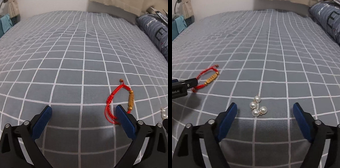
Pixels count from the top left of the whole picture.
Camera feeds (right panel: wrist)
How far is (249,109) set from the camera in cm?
13.6

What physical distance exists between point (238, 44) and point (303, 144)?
1.096ft

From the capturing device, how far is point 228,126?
84 millimetres

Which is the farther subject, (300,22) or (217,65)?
(300,22)

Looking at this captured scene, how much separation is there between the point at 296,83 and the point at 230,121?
0.453 ft

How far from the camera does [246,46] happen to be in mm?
277

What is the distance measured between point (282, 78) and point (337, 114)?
5.51 inches

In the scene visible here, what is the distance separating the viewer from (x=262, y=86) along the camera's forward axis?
16.5 centimetres

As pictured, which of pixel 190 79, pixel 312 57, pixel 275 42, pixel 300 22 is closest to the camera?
pixel 190 79

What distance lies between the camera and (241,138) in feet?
0.348

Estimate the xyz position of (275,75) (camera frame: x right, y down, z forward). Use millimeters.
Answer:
(41, -17, 181)

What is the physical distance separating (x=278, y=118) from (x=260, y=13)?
83.2 cm

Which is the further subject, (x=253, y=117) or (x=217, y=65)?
(x=217, y=65)

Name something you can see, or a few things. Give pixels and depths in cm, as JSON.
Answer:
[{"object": "bed", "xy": [278, 48], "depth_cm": 27.0}]

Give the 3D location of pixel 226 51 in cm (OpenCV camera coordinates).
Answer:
(-9.6, -10.4, 26.3)

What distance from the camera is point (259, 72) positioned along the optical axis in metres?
0.191

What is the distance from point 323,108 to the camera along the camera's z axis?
4.78 inches

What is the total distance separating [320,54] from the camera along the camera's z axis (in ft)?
0.820
